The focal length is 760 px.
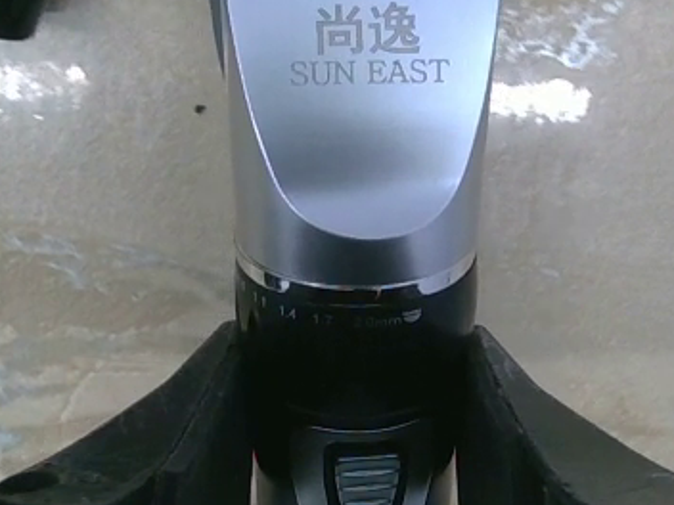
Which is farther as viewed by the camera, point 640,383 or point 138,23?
point 640,383

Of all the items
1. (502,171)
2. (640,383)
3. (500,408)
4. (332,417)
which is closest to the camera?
(500,408)

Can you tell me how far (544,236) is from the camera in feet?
0.499

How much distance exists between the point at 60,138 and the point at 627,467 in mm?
111

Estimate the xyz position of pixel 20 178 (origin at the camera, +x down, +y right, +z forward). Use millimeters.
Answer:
(-14, -59, 143)

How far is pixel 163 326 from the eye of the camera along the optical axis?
0.525ft

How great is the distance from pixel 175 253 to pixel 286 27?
6.5 cm

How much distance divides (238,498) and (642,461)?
0.054m

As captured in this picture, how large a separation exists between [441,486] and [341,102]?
0.072 m

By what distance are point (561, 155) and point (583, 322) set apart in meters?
0.040

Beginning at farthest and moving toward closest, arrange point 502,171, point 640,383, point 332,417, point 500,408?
1. point 640,383
2. point 502,171
3. point 332,417
4. point 500,408

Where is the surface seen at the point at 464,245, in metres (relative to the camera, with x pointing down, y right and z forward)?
(-0.001, 0.019, 0.114)

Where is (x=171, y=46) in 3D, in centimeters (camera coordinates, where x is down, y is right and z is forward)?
(-3.6, -2.9, 13.2)

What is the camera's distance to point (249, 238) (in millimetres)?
112

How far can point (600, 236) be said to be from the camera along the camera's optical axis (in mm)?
153

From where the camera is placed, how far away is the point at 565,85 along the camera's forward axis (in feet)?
0.449

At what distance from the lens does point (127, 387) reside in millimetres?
168

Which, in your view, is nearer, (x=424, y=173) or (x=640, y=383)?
(x=424, y=173)

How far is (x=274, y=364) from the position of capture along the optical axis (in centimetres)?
11.7

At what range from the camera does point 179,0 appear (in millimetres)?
128

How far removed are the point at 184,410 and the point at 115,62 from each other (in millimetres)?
67

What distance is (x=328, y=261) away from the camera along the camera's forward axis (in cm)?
10.7

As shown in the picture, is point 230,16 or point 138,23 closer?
point 230,16
